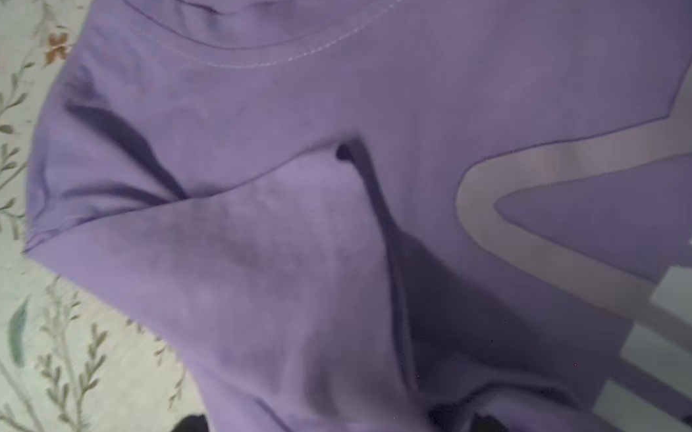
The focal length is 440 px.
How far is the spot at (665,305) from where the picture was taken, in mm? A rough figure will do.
130 millimetres
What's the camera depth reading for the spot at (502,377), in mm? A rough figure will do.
140 millimetres
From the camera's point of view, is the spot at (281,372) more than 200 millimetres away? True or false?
false
